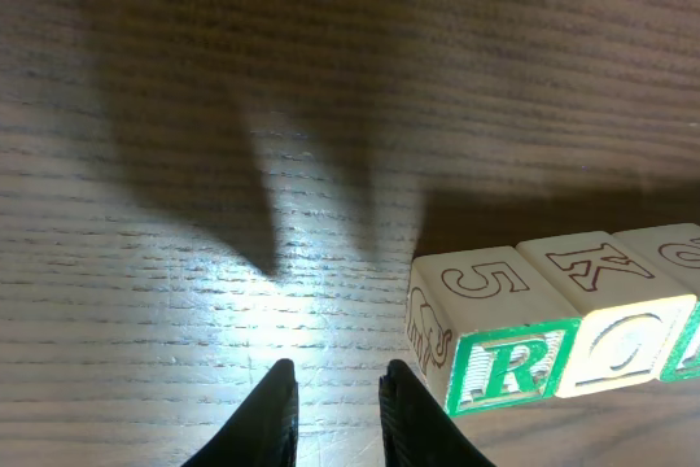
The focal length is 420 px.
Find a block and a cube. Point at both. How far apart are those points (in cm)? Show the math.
Block: pixel (634, 304), depth ~ 9.2 cm
Cube: pixel (691, 253), depth ~ 10.9 cm
Difference across the image ~ 2.9 cm
Depth difference = 10.9 - 9.2 = 1.7 cm
Distance = sqrt(difference across the image**2 + depth difference**2) = sqrt(2.9**2 + 1.7**2) = 3.4 cm
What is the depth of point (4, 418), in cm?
11.5
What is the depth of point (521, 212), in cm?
11.2
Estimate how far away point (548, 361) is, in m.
0.10
